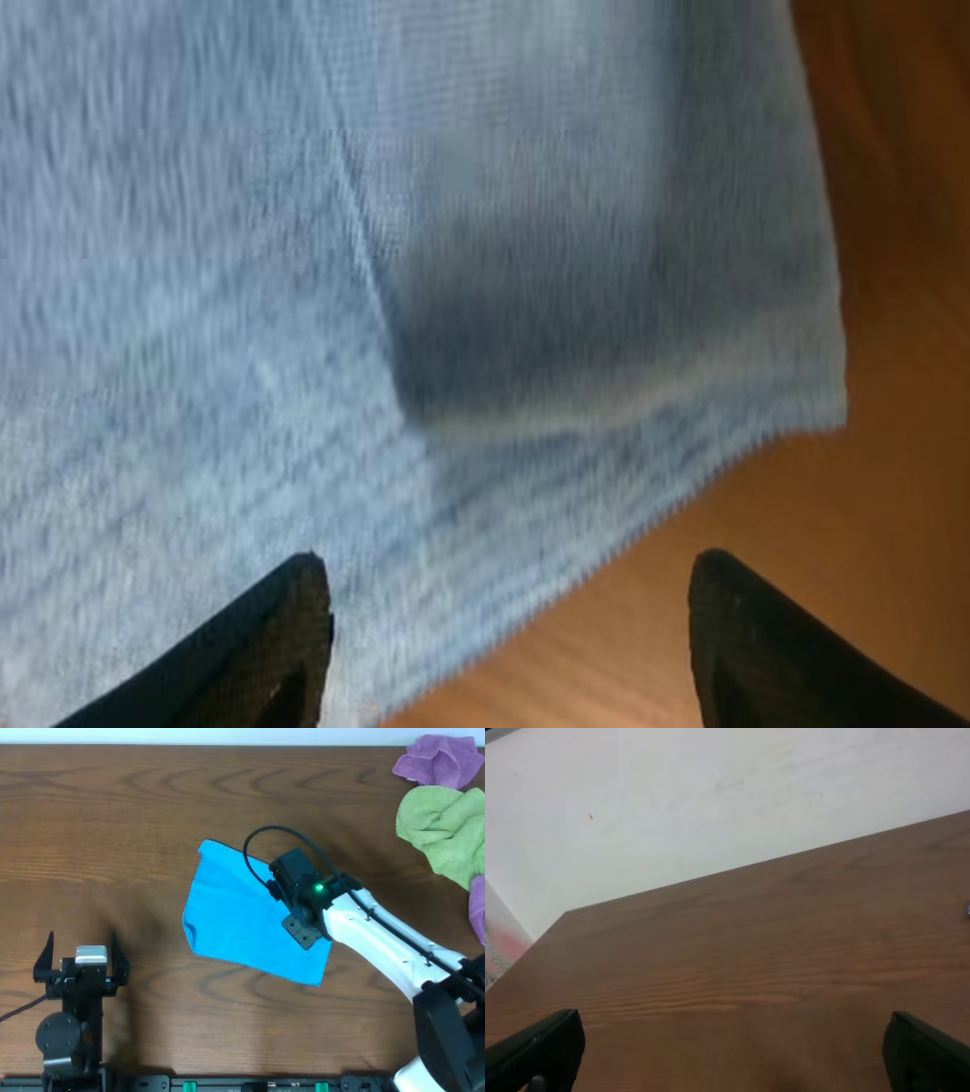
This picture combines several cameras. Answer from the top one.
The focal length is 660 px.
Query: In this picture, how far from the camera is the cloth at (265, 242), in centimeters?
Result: 12.1 centimeters
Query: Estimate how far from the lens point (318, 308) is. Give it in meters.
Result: 0.128 meters
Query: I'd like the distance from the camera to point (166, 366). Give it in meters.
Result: 0.125 meters
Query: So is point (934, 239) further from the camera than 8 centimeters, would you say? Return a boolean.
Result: true
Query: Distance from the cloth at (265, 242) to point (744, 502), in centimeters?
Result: 13.2 centimeters
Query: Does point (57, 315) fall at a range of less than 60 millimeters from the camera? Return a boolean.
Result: false
